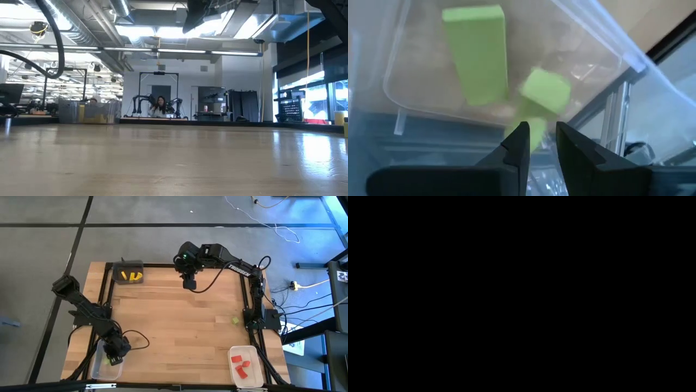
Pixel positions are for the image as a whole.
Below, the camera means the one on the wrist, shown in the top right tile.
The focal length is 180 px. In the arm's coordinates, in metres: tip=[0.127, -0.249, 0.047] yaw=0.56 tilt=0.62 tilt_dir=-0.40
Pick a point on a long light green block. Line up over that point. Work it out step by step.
Long light green block: at (477, 54)
Spot straight below the gripper: (509, 75)
Gap right in the picture ~ -0.023 m
Gap up in the picture ~ 0.038 m
Picture right, in the arm's axes = (cos(yaw), sin(yaw)) = (cos(0.56), sin(0.56)) = (0.847, 0.531)
Picture up, in the arm's axes = (-sin(yaw), cos(yaw)) = (-0.531, 0.847)
Move = gap right * picture right + gap up * picture up = -0.023 * (0.847, 0.531) + 0.038 * (-0.531, 0.847) = (-0.040, 0.020) m
New position = tip + move = (0.127, -0.249) + (-0.040, 0.020) = (0.087, -0.229) m
Distance to move = sqrt((-0.040)**2 + 0.020**2) = 0.045 m
Already lined up (within 0.02 m)? 0.045 >= 0.02, so no
